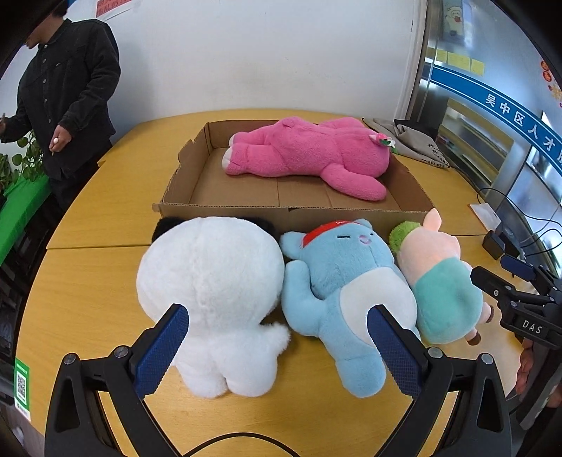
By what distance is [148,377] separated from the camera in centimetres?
5.9

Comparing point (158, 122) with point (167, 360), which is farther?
point (158, 122)

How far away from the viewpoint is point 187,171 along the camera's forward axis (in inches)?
14.31

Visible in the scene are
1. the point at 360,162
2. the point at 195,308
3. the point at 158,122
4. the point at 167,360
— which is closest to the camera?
the point at 167,360

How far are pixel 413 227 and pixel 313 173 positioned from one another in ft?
0.741

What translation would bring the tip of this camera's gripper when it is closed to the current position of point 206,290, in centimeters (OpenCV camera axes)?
(-5.5, 0.4, 3.1)

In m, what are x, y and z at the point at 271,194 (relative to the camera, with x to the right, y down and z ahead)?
(-0.010, -0.088, 0.399)

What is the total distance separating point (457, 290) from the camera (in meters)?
0.180

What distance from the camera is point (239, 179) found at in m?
0.427

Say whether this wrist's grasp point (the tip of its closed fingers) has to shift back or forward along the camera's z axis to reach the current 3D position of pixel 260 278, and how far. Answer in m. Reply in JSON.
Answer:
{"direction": "forward", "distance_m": 0.053}

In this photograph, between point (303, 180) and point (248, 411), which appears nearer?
point (248, 411)

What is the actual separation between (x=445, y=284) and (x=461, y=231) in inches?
13.29

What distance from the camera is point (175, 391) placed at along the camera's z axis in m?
0.178

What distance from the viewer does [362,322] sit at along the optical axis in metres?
0.177

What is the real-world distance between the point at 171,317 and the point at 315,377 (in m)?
0.187

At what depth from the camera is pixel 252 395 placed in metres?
0.174

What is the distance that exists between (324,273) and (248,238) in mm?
84

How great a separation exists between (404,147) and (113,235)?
2.910 ft

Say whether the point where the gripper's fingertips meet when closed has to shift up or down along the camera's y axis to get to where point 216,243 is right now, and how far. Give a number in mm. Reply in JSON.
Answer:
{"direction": "up", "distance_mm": 33}

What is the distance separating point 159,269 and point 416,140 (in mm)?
909

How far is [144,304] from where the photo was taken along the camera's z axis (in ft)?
0.557

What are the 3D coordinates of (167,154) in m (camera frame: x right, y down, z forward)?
(-0.308, -0.243, 0.519)

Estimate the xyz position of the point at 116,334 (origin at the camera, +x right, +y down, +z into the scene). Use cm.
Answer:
(-21.1, 12.1, 20.6)

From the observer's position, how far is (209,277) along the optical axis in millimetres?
165

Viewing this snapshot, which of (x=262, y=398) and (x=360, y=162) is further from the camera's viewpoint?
(x=360, y=162)

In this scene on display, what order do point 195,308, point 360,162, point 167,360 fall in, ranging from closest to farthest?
1. point 167,360
2. point 195,308
3. point 360,162

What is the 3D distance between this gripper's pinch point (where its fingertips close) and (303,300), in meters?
0.090
